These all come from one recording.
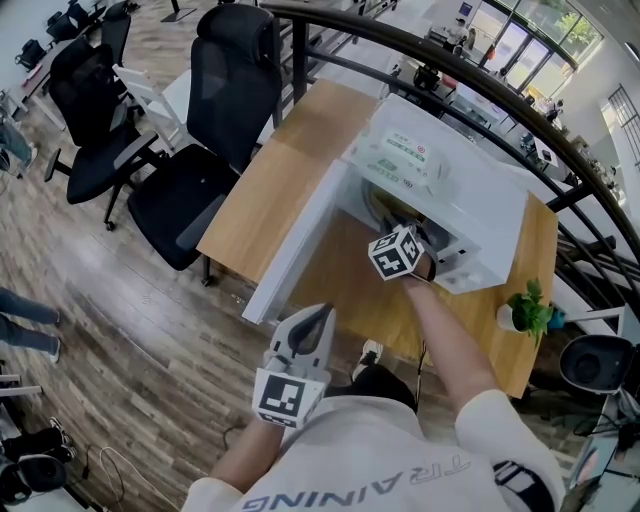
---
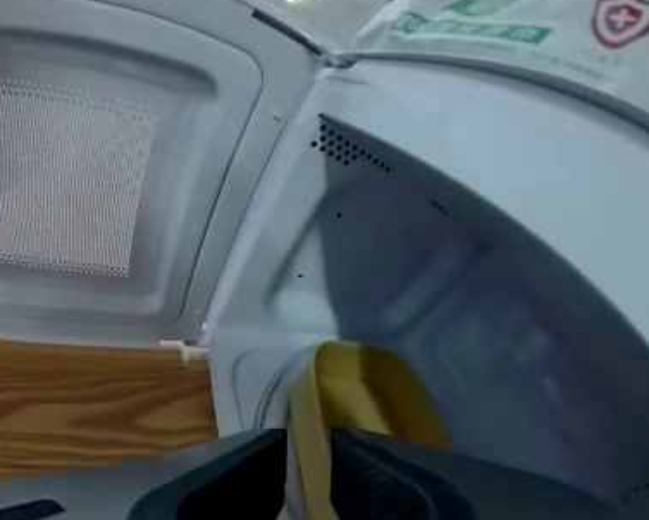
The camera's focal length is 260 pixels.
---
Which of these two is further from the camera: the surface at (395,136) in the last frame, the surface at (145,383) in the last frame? the surface at (145,383) in the last frame
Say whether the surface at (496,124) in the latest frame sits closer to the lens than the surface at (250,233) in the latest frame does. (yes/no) yes
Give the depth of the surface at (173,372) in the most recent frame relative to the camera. 20.4 cm
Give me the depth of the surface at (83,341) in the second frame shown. 15.9 cm
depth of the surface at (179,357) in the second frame 22.1 cm
